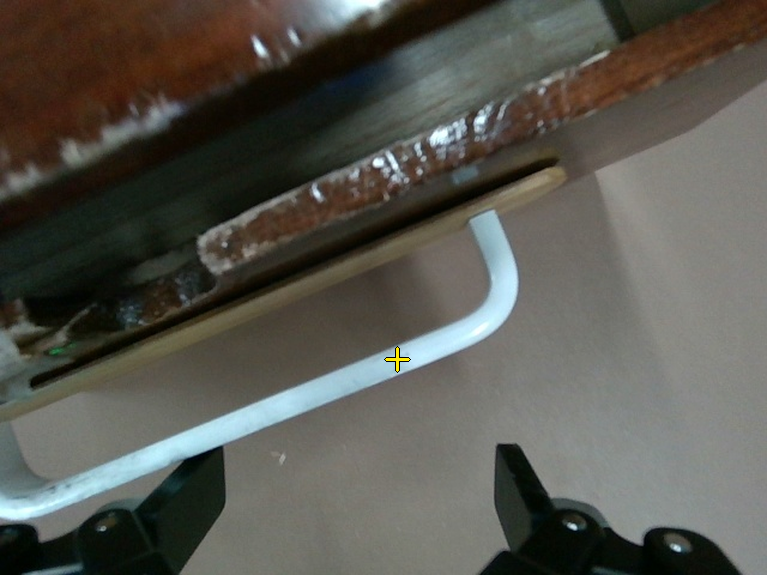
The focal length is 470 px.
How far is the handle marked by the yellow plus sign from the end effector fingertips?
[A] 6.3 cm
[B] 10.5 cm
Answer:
[A]
